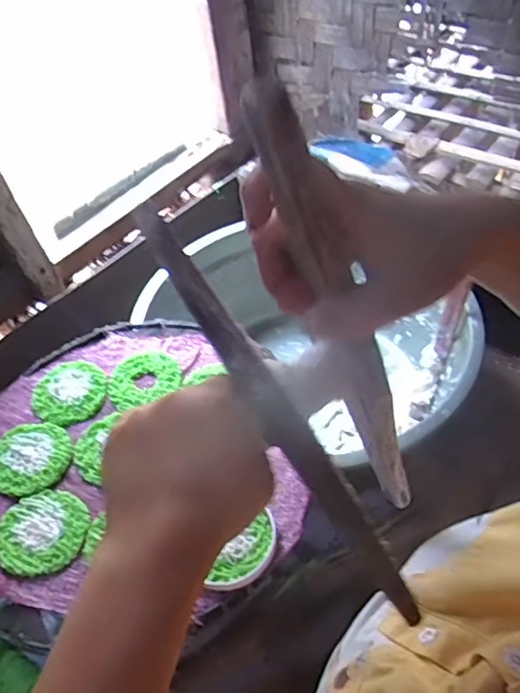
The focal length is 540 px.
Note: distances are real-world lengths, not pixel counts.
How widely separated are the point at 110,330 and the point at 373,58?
1.917 ft

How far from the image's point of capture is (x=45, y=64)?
104.5cm

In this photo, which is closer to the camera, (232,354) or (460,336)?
(232,354)

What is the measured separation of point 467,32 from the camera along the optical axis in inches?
28.62

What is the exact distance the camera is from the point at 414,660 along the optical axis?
0.31 m

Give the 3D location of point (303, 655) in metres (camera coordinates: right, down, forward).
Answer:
(0.045, 0.321, 0.563)

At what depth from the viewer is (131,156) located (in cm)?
115.9

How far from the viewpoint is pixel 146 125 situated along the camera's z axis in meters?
1.09

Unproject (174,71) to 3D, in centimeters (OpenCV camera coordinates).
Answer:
(-15.5, -49.6, 97.8)

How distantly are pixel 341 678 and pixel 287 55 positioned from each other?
2.971 ft

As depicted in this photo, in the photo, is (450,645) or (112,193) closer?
(450,645)

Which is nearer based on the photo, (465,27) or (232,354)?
(232,354)

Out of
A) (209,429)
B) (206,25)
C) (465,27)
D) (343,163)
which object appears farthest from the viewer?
(343,163)

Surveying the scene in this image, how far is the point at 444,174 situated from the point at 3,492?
816 mm

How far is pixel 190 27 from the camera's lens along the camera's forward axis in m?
0.89

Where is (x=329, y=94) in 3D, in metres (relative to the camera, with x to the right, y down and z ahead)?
(0.120, -0.433, 0.931)

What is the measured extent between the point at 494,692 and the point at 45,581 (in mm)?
373

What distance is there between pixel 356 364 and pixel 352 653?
0.19 m

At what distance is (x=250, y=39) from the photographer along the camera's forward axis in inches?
35.73

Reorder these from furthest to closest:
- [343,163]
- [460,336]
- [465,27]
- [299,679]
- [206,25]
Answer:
[343,163], [206,25], [465,27], [460,336], [299,679]

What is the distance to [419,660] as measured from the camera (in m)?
0.31

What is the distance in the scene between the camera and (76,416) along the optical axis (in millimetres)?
581

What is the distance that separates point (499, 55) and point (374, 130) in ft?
1.02
